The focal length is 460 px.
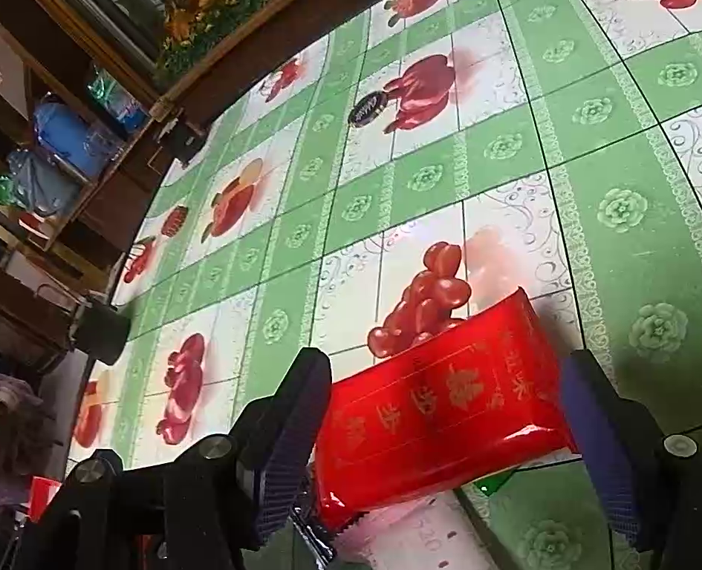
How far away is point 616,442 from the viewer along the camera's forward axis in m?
0.07

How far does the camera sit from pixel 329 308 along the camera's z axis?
0.26 meters

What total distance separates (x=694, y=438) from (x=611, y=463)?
70 millimetres

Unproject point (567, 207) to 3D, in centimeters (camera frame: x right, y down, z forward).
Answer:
(9.5, -3.4, 18.5)

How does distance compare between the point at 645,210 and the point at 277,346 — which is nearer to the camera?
the point at 645,210

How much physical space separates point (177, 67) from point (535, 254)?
1.43 metres

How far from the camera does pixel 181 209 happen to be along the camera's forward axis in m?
0.52

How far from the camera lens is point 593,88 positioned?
20.5 cm

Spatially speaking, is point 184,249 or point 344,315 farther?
point 184,249

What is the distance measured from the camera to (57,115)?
1.35 meters

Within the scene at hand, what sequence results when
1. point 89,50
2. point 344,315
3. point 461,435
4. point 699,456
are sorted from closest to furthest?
point 699,456, point 461,435, point 344,315, point 89,50

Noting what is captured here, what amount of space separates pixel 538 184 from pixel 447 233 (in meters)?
0.05

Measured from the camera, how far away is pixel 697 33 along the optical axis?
0.557ft

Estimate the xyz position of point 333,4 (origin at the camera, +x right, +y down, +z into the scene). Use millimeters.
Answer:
(-73, -707, 1018)

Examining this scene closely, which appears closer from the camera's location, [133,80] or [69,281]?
[133,80]

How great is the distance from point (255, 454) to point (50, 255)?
2389mm

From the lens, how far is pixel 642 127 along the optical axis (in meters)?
0.17

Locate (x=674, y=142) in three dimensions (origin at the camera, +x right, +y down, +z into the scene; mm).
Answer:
(142, -62, 159)

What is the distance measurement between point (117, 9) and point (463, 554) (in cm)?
161.3

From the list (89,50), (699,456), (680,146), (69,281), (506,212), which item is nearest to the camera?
(699,456)

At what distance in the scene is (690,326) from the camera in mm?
126

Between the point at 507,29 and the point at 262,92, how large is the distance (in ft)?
1.17

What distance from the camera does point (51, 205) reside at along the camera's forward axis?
5.163 ft
